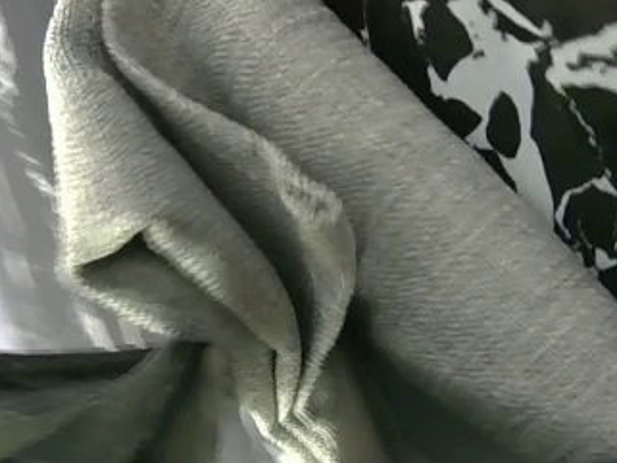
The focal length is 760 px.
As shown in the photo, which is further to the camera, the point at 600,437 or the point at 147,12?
the point at 147,12

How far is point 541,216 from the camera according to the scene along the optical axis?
0.115 m

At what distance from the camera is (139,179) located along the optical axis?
0.118 meters

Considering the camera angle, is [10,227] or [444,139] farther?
[10,227]

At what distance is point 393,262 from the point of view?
116mm

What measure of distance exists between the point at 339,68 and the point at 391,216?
25 millimetres

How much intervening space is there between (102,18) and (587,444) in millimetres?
100

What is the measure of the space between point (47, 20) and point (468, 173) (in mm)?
186

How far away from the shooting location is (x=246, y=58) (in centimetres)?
12.4

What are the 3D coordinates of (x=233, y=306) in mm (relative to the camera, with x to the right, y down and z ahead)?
(-12, 12, 120)

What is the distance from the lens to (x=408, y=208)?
11.4 cm

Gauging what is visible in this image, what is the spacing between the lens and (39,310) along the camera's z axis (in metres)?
0.442

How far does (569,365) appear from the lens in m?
0.103

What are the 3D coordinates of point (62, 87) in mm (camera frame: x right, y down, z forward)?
(-41, -24, 124)

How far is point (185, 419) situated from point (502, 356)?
0.048 meters

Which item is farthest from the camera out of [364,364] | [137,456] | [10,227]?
[10,227]

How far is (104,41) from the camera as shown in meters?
0.125

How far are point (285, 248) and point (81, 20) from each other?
52mm

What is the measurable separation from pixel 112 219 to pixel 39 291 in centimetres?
32.8

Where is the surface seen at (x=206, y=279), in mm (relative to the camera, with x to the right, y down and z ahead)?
(-16, 8, 119)

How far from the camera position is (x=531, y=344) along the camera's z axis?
0.347ft

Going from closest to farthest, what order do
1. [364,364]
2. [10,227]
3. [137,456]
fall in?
[137,456] → [364,364] → [10,227]

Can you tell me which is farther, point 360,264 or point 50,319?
point 50,319
